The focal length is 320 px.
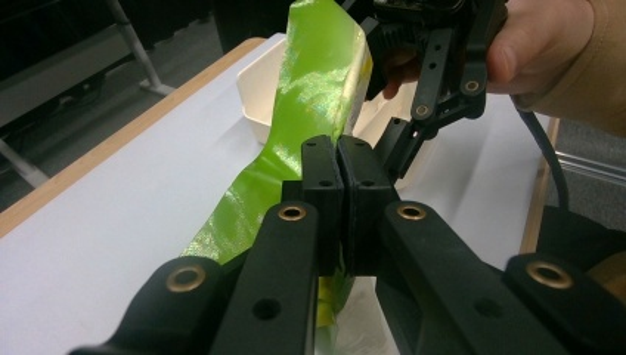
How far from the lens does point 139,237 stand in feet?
1.145

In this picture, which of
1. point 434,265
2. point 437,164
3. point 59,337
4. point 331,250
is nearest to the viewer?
point 434,265

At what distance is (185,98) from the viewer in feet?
1.830

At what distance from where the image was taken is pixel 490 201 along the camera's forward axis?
33.2 cm

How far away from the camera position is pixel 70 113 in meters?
1.790

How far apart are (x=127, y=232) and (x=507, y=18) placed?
39.0 centimetres

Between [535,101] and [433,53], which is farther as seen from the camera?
[535,101]

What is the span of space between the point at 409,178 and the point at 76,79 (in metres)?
1.755

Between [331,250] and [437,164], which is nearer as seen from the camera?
[331,250]

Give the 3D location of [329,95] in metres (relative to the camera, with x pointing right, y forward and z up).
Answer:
(0.008, 0.137, 0.035)

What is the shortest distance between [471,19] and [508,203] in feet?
0.793

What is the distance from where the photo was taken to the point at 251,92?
0.408 metres

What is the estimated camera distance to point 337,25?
0.470 ft

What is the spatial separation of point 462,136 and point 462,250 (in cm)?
38.4

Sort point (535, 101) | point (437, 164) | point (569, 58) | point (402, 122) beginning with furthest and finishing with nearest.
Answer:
point (437, 164) > point (535, 101) > point (569, 58) > point (402, 122)

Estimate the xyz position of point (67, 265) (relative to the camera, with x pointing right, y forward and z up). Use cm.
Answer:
(-25.8, 33.4, -9.4)

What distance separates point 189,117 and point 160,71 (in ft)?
5.857

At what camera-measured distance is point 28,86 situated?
1.375m

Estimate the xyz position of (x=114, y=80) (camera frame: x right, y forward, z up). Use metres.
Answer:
(-1.246, 2.005, 0.607)

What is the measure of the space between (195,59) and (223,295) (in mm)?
2279

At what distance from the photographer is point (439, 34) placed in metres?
0.152

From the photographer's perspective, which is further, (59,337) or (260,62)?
(260,62)

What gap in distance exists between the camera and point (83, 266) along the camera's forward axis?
1.087 ft
